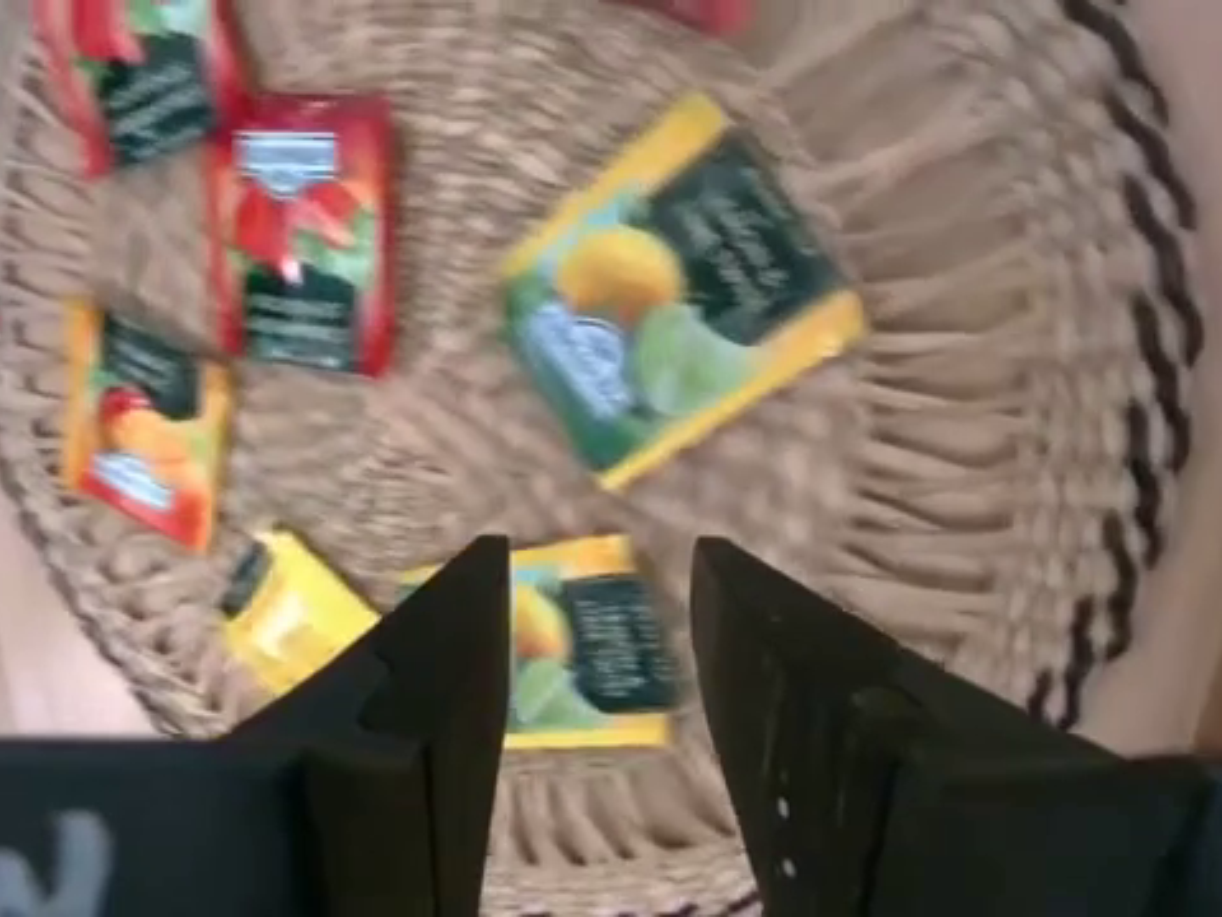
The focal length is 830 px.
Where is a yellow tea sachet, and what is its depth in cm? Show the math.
Position in the image: (683, 301)
Edge pixels: (532, 378), (790, 206)
Span in the image = √((790 - 532)² + (378 - 206)²) = 310 px
Physical span ≈ 7.5 cm
Distance = focal length × physical span / span in the image = 830 × 7.5 / 310 = 20.1 cm
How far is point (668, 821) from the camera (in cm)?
25.4
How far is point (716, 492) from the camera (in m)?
0.217
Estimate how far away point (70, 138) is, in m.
0.263
